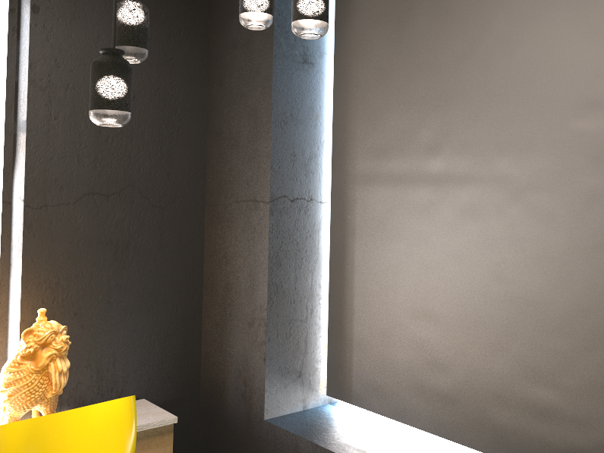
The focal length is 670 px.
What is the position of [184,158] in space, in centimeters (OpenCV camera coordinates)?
(-73, -42, 417)

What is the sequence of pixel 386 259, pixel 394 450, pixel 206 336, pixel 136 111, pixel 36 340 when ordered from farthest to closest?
pixel 206 336 → pixel 136 111 → pixel 386 259 → pixel 394 450 → pixel 36 340

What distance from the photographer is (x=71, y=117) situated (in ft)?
12.2

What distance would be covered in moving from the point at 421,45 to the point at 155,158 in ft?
5.62

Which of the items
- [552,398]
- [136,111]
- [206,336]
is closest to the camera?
[552,398]

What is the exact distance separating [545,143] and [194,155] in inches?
85.9

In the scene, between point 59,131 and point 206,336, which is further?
point 206,336

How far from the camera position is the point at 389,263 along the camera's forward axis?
364 cm

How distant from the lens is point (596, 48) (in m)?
2.71

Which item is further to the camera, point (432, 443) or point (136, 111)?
point (136, 111)

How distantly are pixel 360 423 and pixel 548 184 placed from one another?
1716 millimetres

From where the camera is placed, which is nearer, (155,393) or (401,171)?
(401,171)

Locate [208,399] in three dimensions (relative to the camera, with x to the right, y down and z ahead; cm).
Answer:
(-58, 107, 427)

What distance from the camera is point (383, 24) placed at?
11.9 ft

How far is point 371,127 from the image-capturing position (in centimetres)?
373

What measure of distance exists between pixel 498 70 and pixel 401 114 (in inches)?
24.5

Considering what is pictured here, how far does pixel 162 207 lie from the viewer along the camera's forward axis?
4100 mm

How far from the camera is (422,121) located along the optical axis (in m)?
3.44

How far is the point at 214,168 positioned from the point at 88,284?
3.33 feet

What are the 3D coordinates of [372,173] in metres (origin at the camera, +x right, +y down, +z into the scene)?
(0.40, -0.30, 3.73)

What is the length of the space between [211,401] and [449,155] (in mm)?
2140

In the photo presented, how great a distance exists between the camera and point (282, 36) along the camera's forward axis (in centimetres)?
375

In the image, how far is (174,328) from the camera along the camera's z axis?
165 inches
